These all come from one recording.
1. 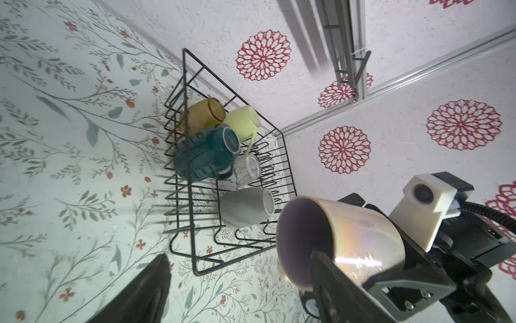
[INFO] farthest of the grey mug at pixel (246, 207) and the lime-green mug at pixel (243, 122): The lime-green mug
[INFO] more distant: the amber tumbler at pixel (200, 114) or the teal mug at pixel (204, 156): The amber tumbler
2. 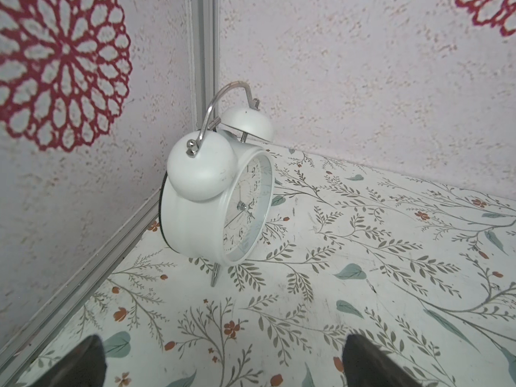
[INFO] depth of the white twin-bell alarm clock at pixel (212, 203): 18 cm
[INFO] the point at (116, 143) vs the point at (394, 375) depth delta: 22 cm
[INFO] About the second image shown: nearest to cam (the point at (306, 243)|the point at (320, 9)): The point at (306, 243)
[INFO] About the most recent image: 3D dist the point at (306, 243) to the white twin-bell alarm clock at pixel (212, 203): 14 cm
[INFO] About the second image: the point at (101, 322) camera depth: 19 cm
